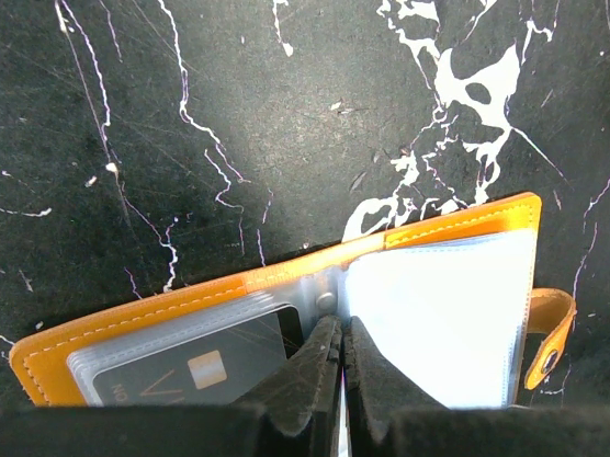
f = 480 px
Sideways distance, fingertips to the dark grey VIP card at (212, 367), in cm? left 3.7
